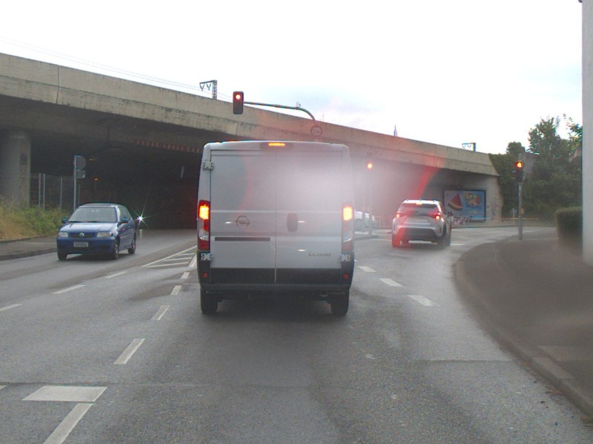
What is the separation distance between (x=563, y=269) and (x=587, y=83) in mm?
4905

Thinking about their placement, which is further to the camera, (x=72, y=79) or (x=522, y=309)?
(x=72, y=79)

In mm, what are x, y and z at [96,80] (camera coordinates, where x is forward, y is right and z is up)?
(41207, -9778, 6591)

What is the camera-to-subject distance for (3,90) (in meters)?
37.2

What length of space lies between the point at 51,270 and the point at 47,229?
14.9 m

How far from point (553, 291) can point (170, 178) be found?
65.3 metres

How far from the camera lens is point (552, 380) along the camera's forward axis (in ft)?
24.0

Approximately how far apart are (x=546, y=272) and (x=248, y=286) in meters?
8.09

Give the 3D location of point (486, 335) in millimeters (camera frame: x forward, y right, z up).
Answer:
(9752, 2148, -1221)

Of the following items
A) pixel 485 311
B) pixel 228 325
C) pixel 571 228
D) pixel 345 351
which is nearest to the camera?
pixel 345 351

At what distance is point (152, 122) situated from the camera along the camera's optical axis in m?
45.9

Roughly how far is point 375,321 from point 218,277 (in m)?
2.03

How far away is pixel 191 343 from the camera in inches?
352

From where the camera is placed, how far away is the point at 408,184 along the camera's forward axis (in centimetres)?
7725

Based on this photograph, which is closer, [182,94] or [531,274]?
[531,274]

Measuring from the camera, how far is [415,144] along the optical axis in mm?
65952

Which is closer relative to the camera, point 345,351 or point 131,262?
point 345,351

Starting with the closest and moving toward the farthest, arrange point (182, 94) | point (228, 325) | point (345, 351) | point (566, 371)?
point (566, 371) → point (345, 351) → point (228, 325) → point (182, 94)

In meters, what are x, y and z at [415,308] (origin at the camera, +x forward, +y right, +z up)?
(12.18, 1.69, -1.17)

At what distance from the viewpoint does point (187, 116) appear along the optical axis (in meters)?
46.2

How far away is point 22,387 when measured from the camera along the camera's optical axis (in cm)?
649

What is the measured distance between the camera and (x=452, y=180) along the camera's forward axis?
250 ft

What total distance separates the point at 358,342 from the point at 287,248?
2.15 metres
